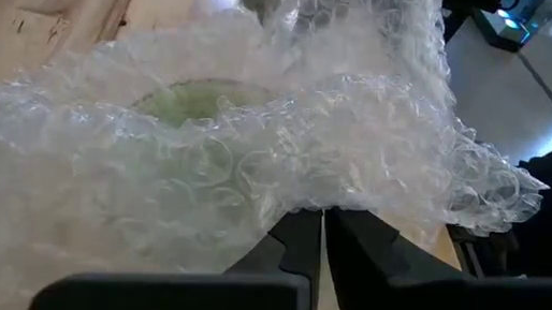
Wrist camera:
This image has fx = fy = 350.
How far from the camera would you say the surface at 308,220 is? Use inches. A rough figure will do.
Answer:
3 in from the camera.
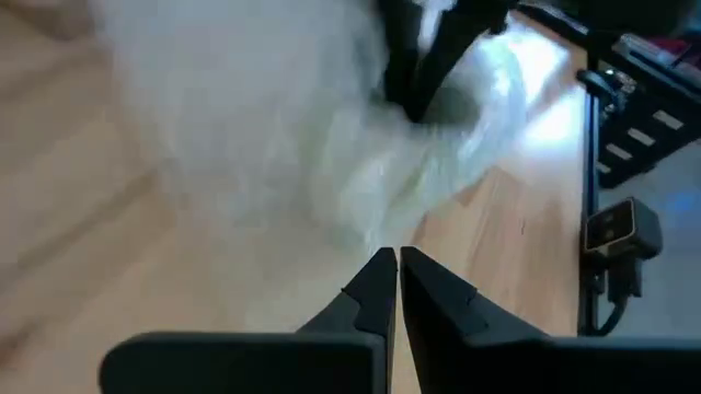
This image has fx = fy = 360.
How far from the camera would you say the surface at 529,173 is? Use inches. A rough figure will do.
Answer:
14 in from the camera.
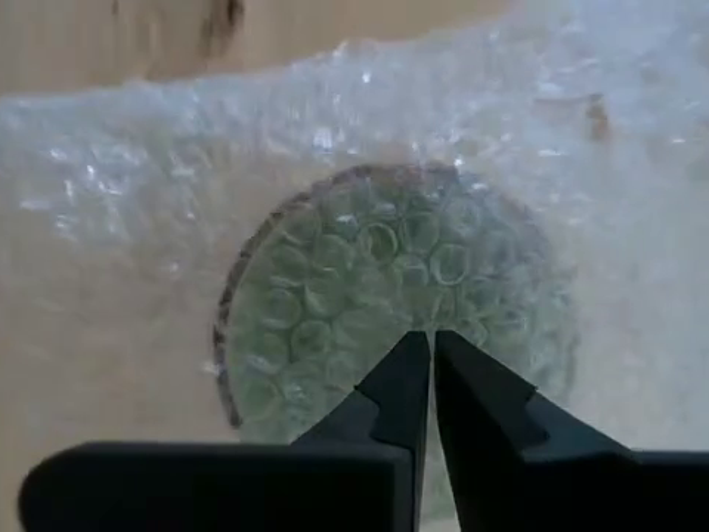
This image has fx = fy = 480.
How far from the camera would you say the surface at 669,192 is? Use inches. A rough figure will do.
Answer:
8 in from the camera.
